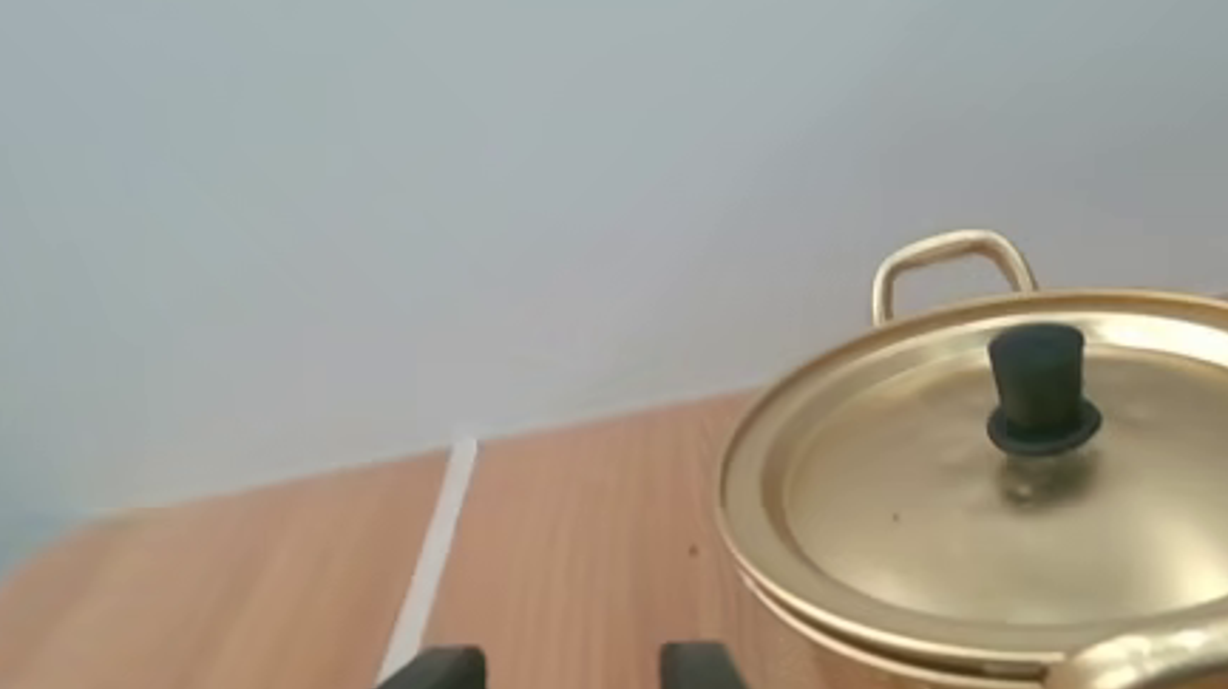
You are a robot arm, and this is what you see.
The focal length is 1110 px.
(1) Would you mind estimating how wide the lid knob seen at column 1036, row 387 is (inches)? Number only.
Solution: 0.8
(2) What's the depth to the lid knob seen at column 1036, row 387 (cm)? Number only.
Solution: 26.7
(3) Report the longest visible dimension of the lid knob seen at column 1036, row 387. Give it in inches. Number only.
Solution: 1.2
